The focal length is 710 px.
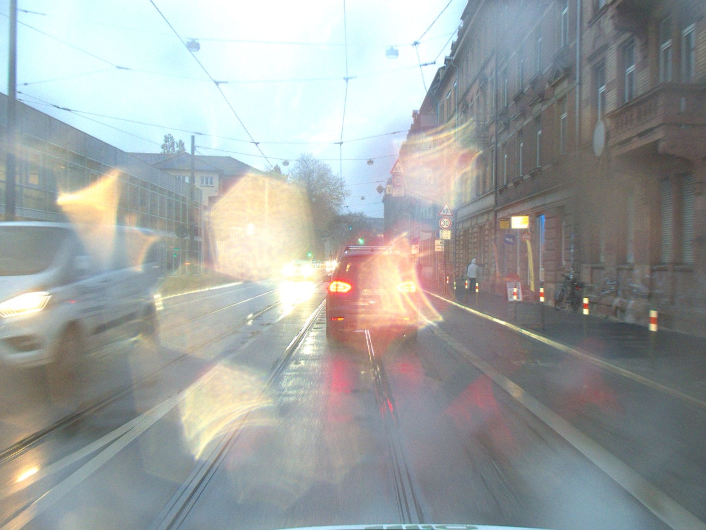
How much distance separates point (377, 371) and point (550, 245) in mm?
14255

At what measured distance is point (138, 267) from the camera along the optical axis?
11455mm

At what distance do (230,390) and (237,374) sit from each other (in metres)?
1.12

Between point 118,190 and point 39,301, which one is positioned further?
point 118,190

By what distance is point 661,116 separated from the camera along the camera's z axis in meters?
14.3

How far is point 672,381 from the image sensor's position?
30.9 feet

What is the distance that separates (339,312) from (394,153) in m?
22.8

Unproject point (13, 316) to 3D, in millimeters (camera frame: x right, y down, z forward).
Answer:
(-4129, 595, 8882)

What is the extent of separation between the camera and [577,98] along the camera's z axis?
22501mm

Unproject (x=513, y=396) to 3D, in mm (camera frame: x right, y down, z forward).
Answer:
(1900, 1479, 8358)

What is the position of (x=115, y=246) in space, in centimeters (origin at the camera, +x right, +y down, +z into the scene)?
(-346, -25, 1055)

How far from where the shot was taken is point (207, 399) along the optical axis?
801 centimetres

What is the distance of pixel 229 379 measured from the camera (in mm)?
9274

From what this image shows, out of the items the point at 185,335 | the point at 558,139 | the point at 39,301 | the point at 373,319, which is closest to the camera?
the point at 39,301

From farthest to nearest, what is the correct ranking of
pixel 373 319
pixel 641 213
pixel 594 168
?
1. pixel 594 168
2. pixel 641 213
3. pixel 373 319

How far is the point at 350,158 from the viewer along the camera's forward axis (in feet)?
115

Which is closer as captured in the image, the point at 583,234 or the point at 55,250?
the point at 55,250

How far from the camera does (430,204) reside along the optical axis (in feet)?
115

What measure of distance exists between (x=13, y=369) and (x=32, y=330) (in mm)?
510

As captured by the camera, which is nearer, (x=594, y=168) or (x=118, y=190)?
(x=594, y=168)

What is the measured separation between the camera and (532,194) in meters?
27.5

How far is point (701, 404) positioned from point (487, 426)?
3.13 meters

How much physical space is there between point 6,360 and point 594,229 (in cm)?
1677
